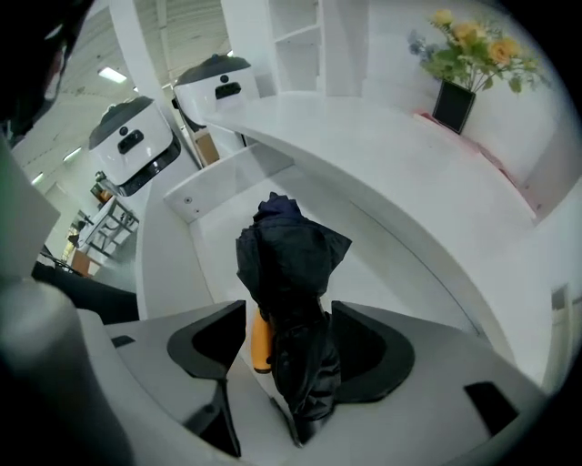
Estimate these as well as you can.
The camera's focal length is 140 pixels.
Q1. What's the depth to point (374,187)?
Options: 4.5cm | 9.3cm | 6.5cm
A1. 9.3cm

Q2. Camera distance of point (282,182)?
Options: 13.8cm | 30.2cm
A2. 30.2cm

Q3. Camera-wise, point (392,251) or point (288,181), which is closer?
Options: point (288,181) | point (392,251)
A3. point (392,251)

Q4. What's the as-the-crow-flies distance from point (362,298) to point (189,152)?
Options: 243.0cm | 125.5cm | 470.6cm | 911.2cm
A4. 125.5cm

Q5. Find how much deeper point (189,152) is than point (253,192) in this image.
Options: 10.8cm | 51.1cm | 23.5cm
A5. 51.1cm

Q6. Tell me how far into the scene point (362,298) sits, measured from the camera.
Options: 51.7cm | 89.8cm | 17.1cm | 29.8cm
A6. 17.1cm

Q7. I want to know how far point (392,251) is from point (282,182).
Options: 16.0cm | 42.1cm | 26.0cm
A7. 26.0cm

